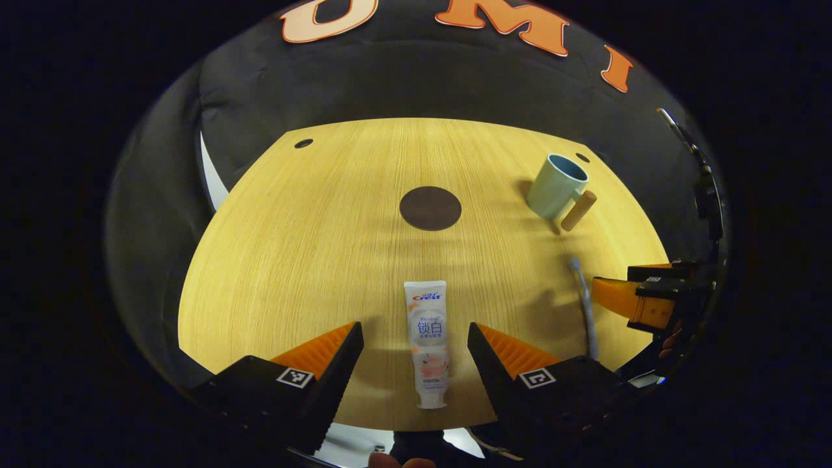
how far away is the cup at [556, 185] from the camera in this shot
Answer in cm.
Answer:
25.9
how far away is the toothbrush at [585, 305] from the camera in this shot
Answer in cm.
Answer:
21.8
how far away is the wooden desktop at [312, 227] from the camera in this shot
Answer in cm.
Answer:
30.2
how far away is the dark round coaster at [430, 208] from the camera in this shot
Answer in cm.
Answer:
32.2
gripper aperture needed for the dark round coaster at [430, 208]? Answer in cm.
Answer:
9.8
